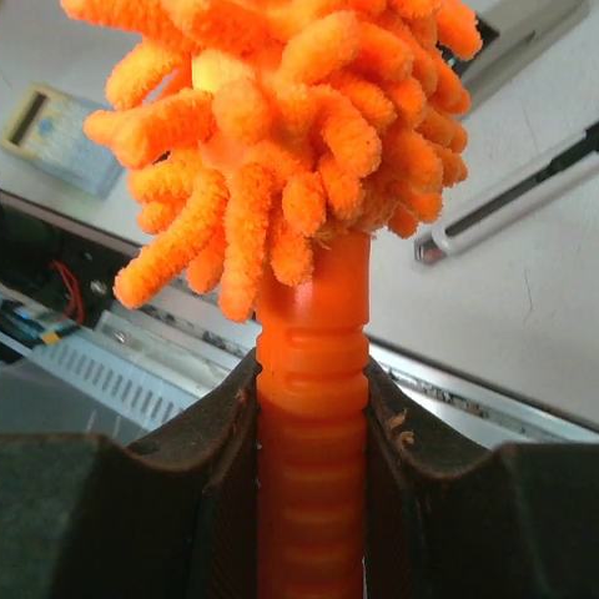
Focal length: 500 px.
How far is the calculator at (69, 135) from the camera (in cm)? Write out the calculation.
Actual span: about 8.1 cm
Edge pixels: (50, 173), (87, 100)
Apparent span = sqrt((87 - 50)^2 + (173 - 100)^2) = 82 px
Distance from the camera = focal length * actual span / apparent span = 500 * 8.1 / 82 = 49.4 cm
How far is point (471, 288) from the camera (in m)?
0.335
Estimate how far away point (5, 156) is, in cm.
51.6
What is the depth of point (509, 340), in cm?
32.0
